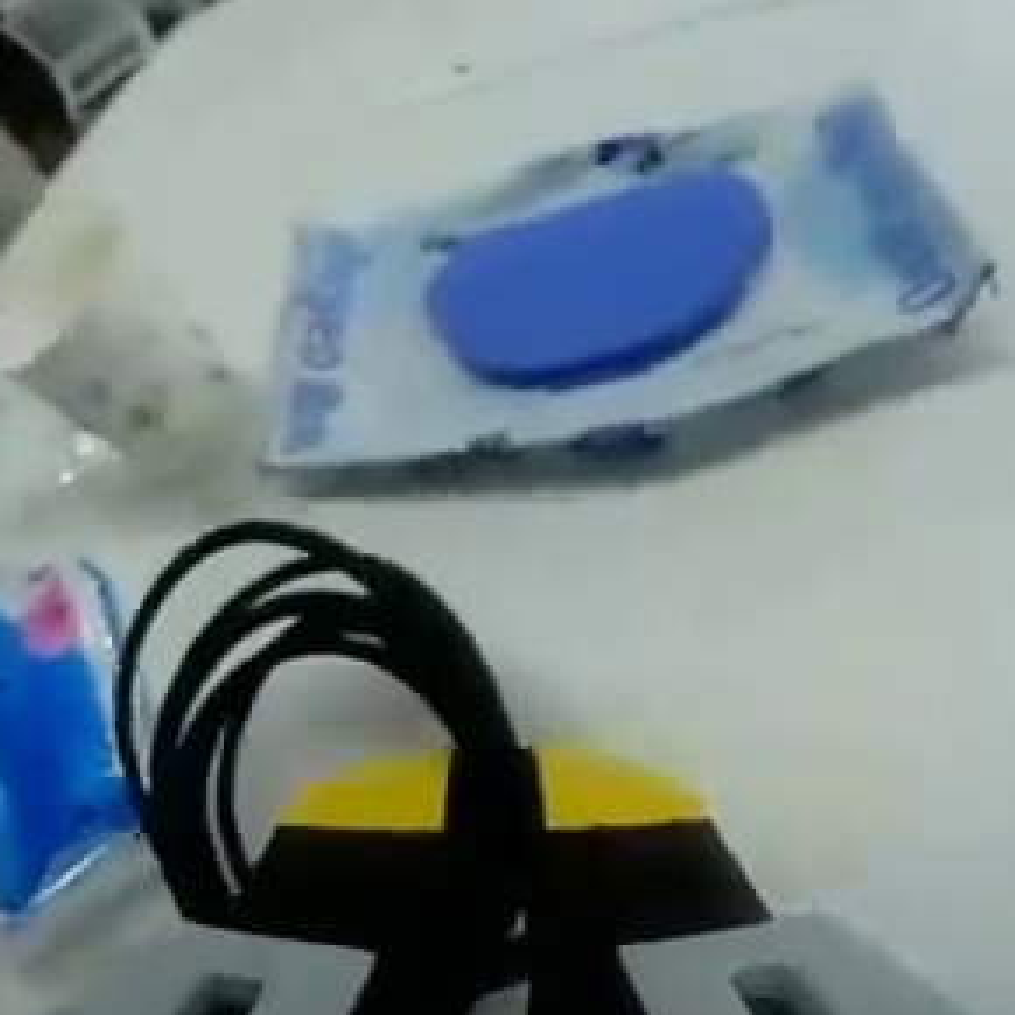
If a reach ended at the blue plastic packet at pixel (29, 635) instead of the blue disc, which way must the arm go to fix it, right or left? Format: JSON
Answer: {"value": "right"}
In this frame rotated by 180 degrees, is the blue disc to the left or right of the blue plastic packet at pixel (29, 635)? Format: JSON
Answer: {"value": "left"}
